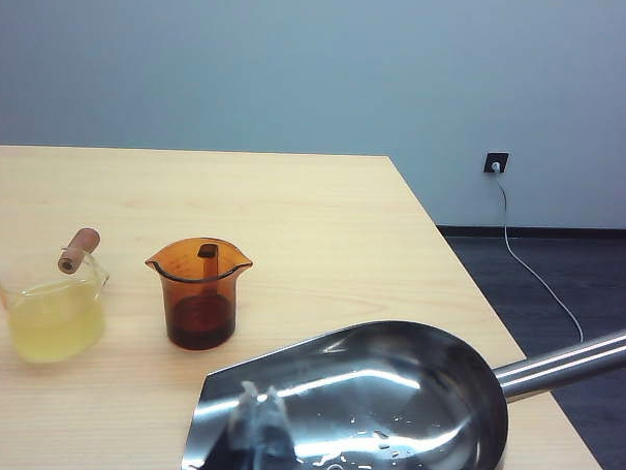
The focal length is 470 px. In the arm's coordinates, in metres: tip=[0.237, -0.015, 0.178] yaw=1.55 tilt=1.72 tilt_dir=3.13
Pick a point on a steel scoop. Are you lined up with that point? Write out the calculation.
Steel scoop: pixel (381, 388)
Going straight down, the gripper lands: below the picture
Gap right in the picture ~ 0.057 m
Gap up in the picture ~ 0.144 m
Picture right, in the arm's axes = (cos(yaw), sin(yaw)) = (cos(1.55), sin(1.55)) = (0.021, 1.000)
Picture up, in the arm's axes = (-sin(yaw), cos(yaw)) = (-1.000, 0.021)
Move = gap right * picture right + gap up * picture up = 0.057 * (0.021, 1.000) + 0.144 * (-1.000, 0.021) = (-0.143, 0.060) m
Goal = tip + move = (0.237, -0.015) + (-0.143, 0.060) = (0.094, 0.045) m
Distance to move = sqrt((-0.143)**2 + 0.060**2) = 0.155 m
Lined up (within 0.02 m)? 0.155 >= 0.02, so no
